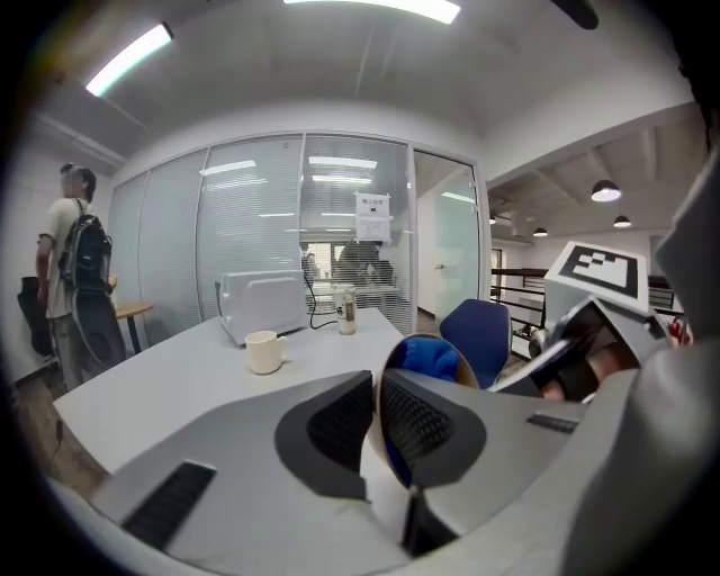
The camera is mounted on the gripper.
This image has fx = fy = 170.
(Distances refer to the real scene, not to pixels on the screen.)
Straight-line distance, point (519, 242) to point (343, 179)? Reply in plain English. Answer: Looks like 418 cm.
Work out which of point (519, 242) and point (365, 253) is closer to the camera. Reply in plain English. Answer: Point (365, 253) sits closer.
At what distance from the camera does point (332, 248) appear? Reply in plain English. Answer: Its depth is about 145 cm.
Along the viewing direction, how far away is point (300, 136)? Reply in plain English. Answer: Depth: 126 cm.
Length of the straight line joining point (343, 127) and point (281, 252)? Reply in plain English. Answer: I'd say 139 cm.
depth from camera for point (281, 252)
Reply in plain English. Answer: About 133 cm from the camera.
